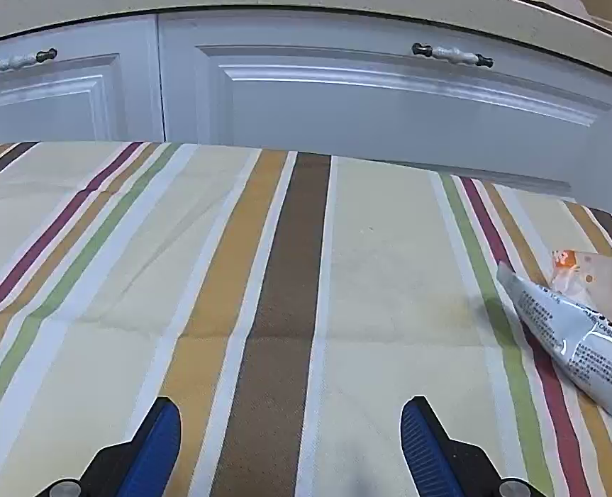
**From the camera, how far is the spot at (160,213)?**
~0.288 m.

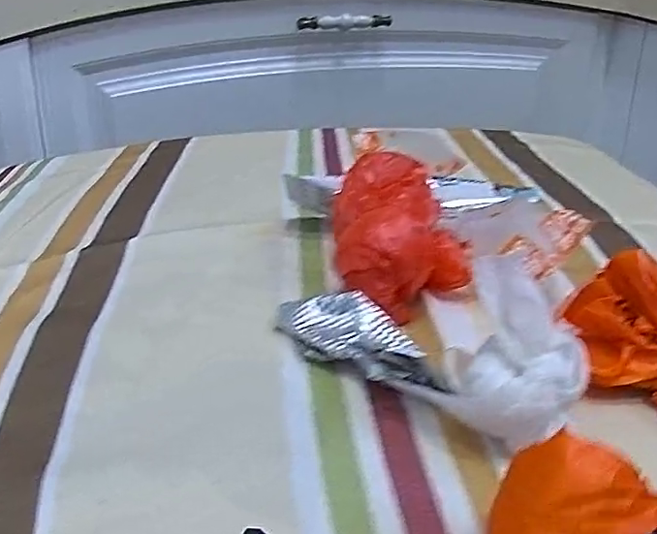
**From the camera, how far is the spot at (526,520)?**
~0.115 m.

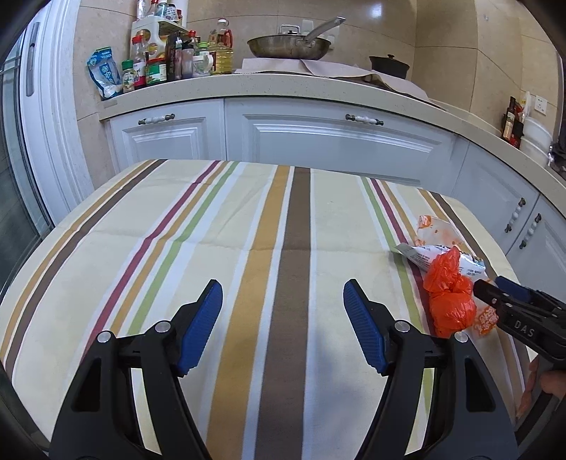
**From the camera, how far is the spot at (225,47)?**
~0.603 m.

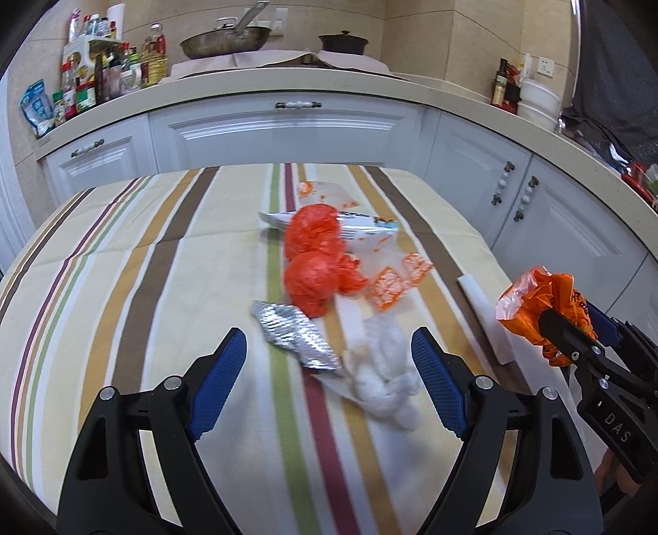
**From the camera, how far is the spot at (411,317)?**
~0.191 m.

